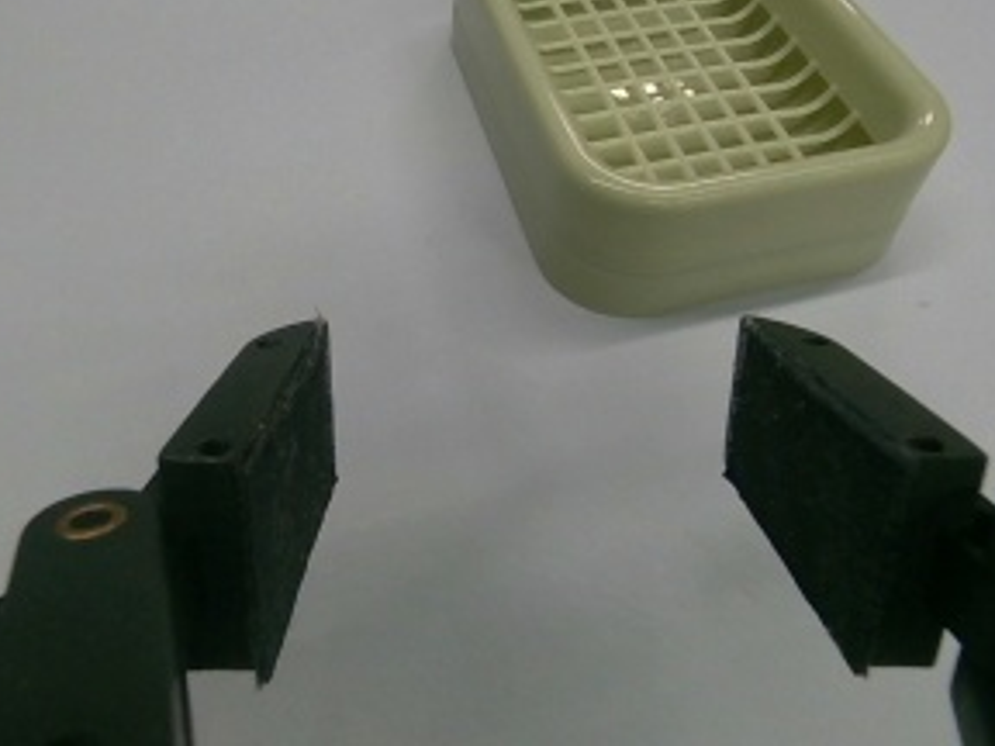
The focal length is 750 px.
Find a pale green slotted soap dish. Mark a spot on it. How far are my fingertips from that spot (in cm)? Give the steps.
Where the fingertips would meet: at (520, 381), depth ~ 11.4 cm
Pale green slotted soap dish: at (716, 126), depth ~ 17.4 cm
Forward = object depth - fingertip depth = 17.4 - 11.4 = 6.0 cm
Right of the fingertips ~ 5.1 cm
Down from the fingertips ~ -5.6 cm
Total distance = sqrt(forward**2 + right**2 + down**2) = sqrt(6.0**2 + 5.1**2 + (-5.6)**2) = 9.7 cm
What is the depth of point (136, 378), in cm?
15.7
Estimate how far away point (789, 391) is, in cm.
8.6
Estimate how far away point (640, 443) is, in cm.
14.6
